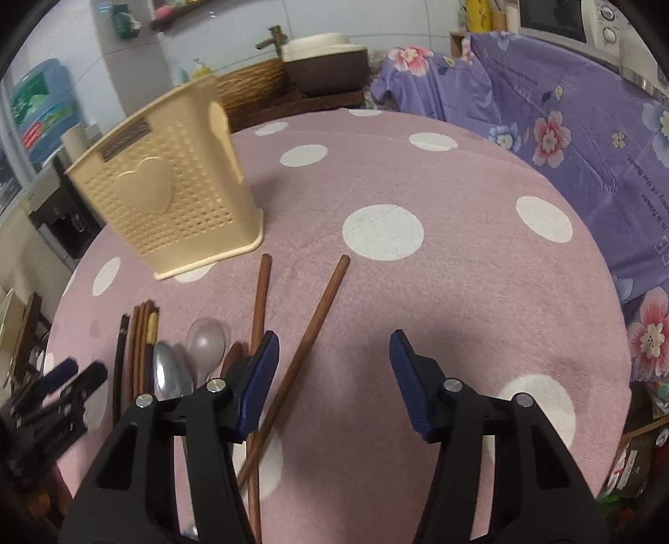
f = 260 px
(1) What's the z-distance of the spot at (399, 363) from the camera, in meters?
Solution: 0.101 meters
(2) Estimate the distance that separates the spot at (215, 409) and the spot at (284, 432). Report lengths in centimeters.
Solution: 8.0 centimeters
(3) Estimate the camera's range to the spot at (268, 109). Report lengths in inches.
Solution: 24.0 inches
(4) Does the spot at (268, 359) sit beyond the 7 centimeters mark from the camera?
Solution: Yes
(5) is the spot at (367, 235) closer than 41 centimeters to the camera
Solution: Yes
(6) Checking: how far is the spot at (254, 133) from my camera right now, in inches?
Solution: 18.2 inches
